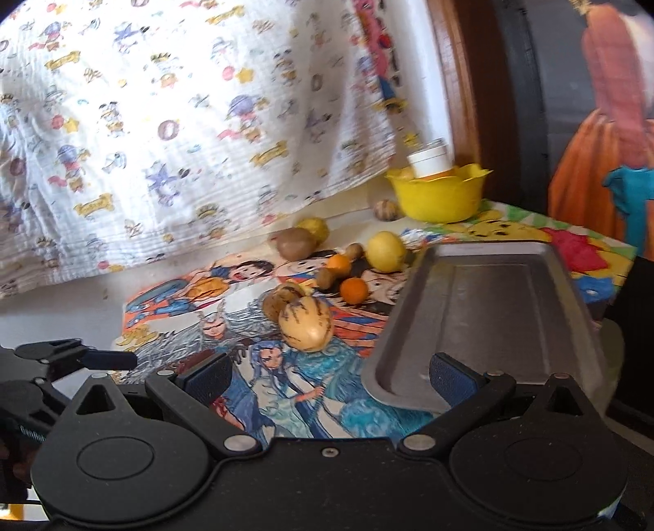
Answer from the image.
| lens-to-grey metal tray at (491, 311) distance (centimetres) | 28.9 |
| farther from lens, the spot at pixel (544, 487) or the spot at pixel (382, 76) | spot at pixel (382, 76) |
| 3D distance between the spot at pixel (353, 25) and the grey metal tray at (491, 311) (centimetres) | 61.3 |
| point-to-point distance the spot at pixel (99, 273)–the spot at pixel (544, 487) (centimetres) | 58.2 |
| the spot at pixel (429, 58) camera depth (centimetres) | 57.4 |
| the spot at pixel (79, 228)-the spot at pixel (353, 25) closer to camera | spot at pixel (79, 228) |
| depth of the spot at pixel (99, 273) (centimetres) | 41.8 |
